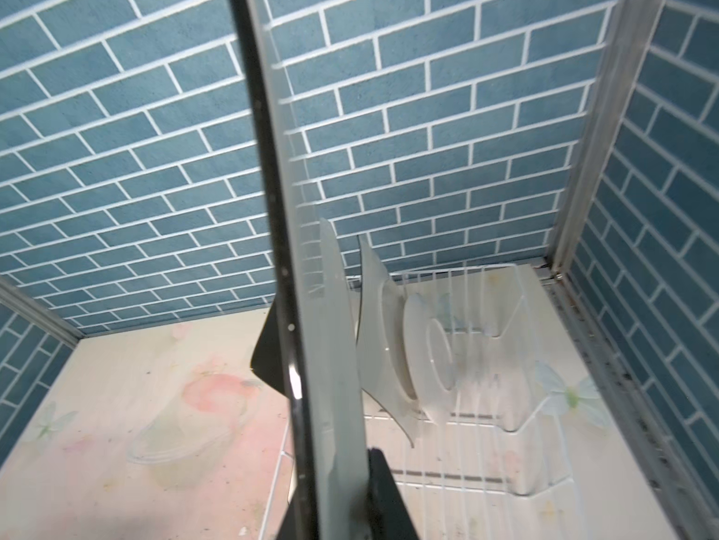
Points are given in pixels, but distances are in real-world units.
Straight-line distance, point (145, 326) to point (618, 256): 102 centimeters.
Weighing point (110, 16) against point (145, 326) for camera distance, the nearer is point (110, 16).
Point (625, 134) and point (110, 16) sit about 69 centimeters from each other.
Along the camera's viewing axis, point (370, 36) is 42 centimeters out.
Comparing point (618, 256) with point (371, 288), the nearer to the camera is point (371, 288).
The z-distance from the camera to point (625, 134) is 47 centimeters.
